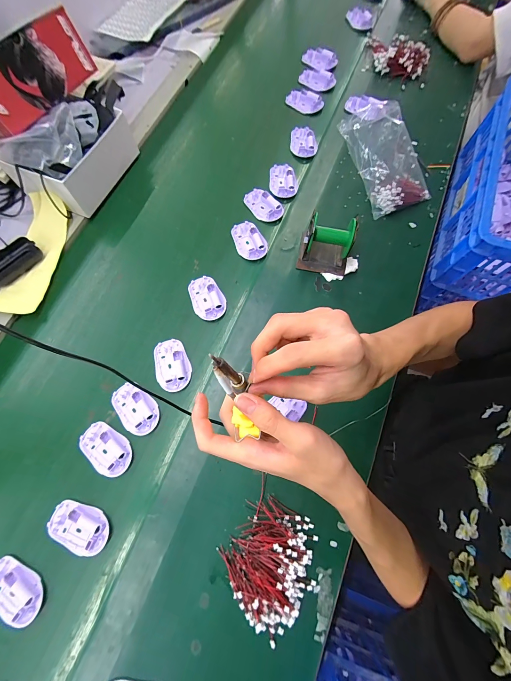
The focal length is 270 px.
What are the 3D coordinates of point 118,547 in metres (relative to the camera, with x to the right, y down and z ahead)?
(-0.207, 0.315, 0.391)

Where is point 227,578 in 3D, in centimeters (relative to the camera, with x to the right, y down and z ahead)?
(-4.1, 34.4, 37.4)

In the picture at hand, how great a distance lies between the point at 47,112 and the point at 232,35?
61.9cm

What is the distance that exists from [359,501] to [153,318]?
0.450 m

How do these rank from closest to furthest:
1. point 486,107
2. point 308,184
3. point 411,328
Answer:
point 411,328
point 308,184
point 486,107

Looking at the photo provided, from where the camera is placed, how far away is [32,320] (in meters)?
0.520

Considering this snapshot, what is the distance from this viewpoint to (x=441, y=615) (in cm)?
23.6

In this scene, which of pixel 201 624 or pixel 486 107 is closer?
pixel 201 624

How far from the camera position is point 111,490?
1.358 feet

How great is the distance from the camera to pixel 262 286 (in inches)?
20.64

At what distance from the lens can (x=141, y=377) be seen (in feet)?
1.558

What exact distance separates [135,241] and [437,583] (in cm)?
68.2

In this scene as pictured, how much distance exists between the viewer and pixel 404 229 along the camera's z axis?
571 mm

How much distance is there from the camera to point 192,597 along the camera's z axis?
0.368 m

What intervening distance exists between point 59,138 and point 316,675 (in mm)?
958

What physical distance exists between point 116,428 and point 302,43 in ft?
4.138

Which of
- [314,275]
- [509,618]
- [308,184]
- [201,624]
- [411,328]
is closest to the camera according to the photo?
[509,618]

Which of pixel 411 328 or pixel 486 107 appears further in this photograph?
pixel 486 107

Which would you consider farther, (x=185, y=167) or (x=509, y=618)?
(x=185, y=167)

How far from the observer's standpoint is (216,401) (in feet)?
1.507

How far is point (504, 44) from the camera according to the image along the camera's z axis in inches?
24.60

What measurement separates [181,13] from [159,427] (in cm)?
102.1

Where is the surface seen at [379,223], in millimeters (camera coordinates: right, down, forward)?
(255, -240, 570)
